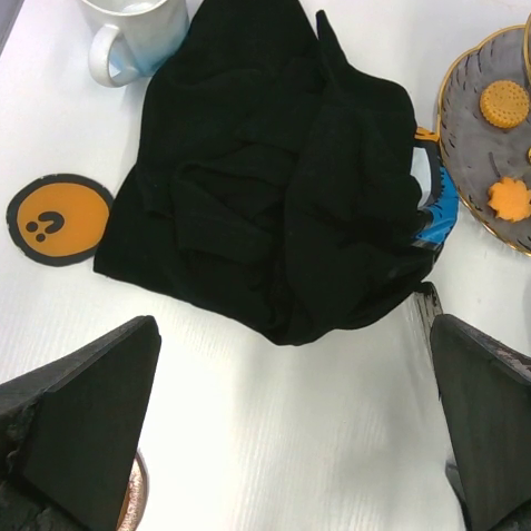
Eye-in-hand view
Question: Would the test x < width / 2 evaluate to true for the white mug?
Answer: Yes.

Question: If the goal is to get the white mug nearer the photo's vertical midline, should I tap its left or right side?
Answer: Left.

